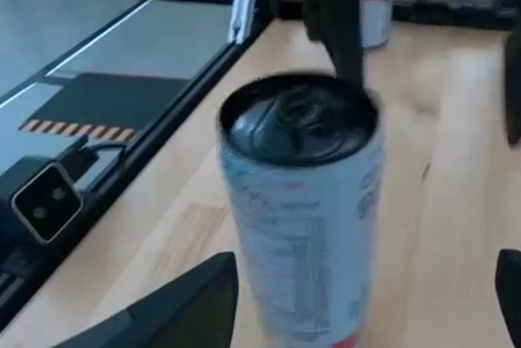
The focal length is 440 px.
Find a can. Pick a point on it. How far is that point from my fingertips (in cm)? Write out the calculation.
Where the fingertips would meet: at (365, 273), depth ≈ 10.9 cm
Can: at (302, 148), depth ≈ 13.7 cm
Forward = object depth − fingertip depth = 13.7 − 10.9 = 2.8 cm
Right of the fingertips ≈ -1.7 cm
Down from the fingertips ≈ -3.4 cm
Distance = √(forward² + right² + down²) = √(2.8² + (-1.7)² + (-3.4)²) = 4.7 cm
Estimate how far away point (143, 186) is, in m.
0.350
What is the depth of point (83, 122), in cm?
184.4
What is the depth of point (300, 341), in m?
0.196
